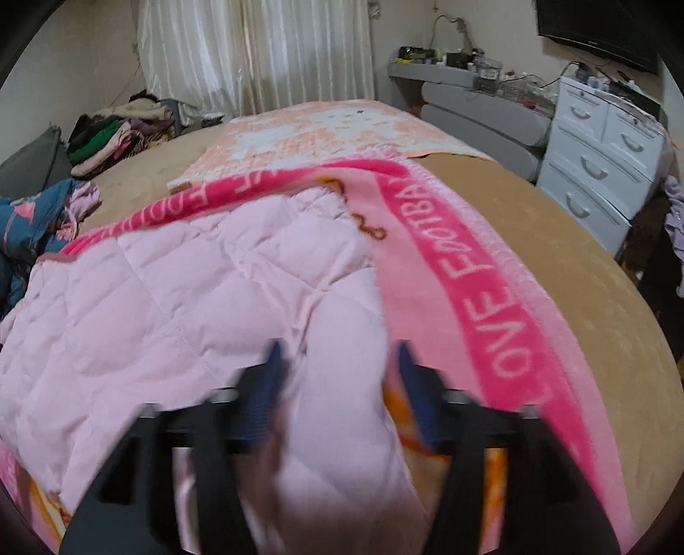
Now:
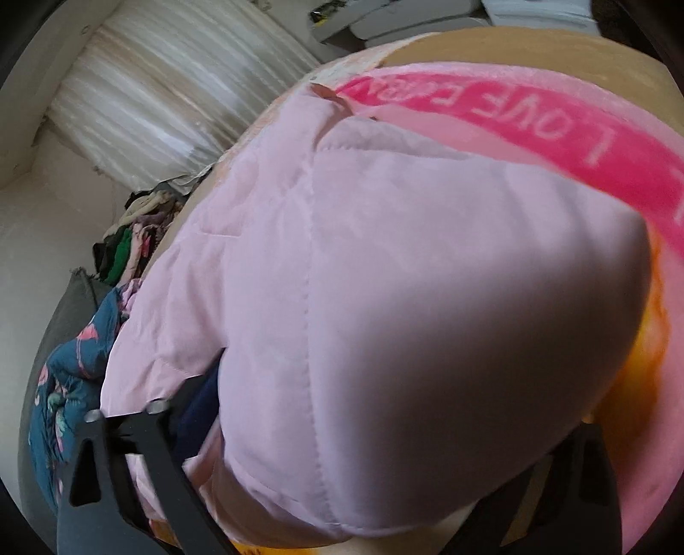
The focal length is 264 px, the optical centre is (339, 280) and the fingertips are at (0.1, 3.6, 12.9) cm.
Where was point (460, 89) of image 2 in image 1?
[471, 269]
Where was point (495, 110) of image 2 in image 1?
[482, 314]
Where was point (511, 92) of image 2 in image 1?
[507, 305]
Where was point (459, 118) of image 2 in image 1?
[449, 301]
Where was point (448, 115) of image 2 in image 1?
[444, 289]
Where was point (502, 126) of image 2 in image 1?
[475, 338]
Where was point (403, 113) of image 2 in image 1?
[410, 251]
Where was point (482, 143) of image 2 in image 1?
[449, 346]
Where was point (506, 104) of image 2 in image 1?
[494, 315]
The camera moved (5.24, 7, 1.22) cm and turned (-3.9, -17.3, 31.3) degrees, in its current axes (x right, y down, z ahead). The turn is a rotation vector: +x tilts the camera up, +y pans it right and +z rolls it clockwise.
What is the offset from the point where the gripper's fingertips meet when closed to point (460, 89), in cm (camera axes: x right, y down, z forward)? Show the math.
Same point in image 1: (471, 269)
Lens distortion: too large to triangulate
Depth by eye ≈ 18.7 cm
Right of the camera ≈ 11.8 cm
Down from the camera ≈ -18.8 cm
Offset = (right, down, depth) - fingertips = (11.8, -18.8, 18.7) - (0.1, 3.6, 12.9) = (11.7, -22.4, 5.8) cm
Is that point where the fingertips would close? no
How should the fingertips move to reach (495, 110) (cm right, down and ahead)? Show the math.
Same point in image 1: (482, 314)
Lens distortion: too large to triangulate
Depth by eye ≈ 15.0 cm
Right of the camera ≈ 12.5 cm
Down from the camera ≈ -13.7 cm
Offset = (right, down, depth) - fingertips = (12.5, -13.7, 15.0) - (0.1, 3.6, 12.9) = (12.4, -17.3, 2.1) cm
Is that point where the fingertips would close? no
